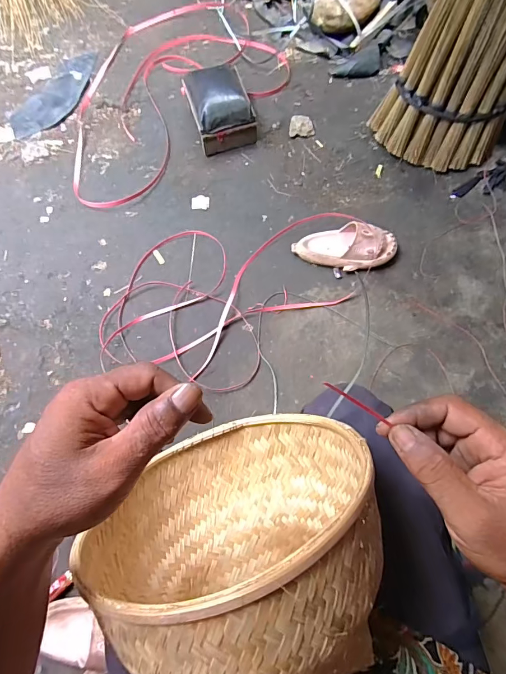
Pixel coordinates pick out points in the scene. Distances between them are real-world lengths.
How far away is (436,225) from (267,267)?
1.582 feet

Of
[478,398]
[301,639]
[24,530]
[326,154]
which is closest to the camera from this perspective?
[24,530]

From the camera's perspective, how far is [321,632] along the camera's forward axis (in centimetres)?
23.9

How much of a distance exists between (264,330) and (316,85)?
861 millimetres

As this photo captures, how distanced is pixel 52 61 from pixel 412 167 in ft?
4.29

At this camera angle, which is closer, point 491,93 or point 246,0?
point 491,93

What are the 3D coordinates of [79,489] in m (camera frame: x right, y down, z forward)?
(-0.094, 0.083, 0.205)

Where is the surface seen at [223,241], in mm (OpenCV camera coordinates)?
(-85, -270, 1099)

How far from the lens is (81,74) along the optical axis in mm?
1372

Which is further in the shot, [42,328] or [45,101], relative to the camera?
[45,101]

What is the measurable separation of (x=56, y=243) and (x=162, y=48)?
80.8 cm

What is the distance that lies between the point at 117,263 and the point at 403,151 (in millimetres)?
876

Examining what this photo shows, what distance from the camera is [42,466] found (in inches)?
8.09

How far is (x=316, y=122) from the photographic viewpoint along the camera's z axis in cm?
124.0

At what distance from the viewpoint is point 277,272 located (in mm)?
1042

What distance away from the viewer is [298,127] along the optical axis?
3.990 ft

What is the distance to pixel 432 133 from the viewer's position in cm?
104.8

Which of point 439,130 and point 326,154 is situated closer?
point 439,130

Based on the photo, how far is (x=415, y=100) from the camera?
1.02 m

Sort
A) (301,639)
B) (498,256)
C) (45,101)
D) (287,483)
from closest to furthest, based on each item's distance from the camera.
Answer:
(301,639), (287,483), (498,256), (45,101)

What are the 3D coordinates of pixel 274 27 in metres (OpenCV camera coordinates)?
(0.075, -1.079, 1.374)

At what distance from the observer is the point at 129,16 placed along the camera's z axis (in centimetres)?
145.6

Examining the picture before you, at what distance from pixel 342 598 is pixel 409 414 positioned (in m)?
0.13
